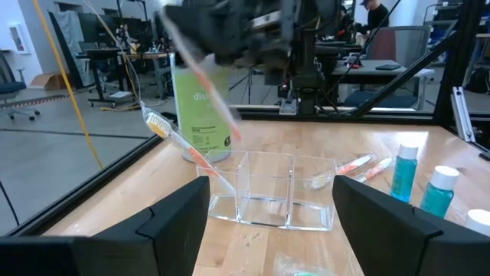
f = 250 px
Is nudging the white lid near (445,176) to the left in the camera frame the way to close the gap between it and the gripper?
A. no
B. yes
B. yes
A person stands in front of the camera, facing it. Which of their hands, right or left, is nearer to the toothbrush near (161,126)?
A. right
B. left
A. right
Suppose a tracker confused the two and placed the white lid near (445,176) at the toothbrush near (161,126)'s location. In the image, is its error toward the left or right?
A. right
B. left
B. left
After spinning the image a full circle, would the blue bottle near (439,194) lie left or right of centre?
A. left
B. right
B. right
